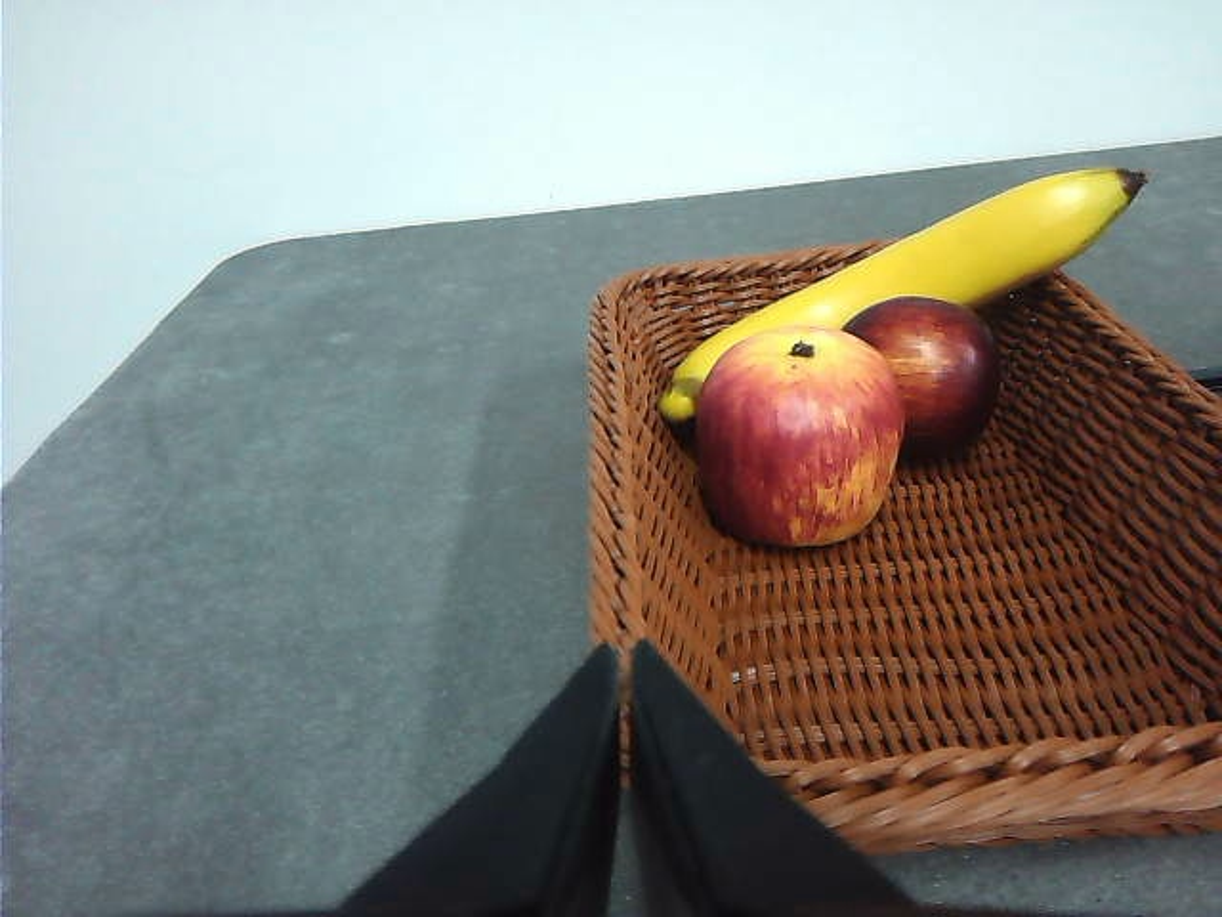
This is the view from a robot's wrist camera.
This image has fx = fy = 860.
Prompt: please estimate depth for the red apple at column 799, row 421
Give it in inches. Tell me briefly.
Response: Looks like 10.6 in.

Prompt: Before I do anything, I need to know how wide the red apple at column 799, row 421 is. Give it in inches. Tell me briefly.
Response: 2.7 in, roughly.

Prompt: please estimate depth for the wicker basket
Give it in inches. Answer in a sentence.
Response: It's about 10.1 in away.

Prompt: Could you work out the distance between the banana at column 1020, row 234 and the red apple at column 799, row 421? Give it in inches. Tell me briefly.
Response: About 5.6 in.

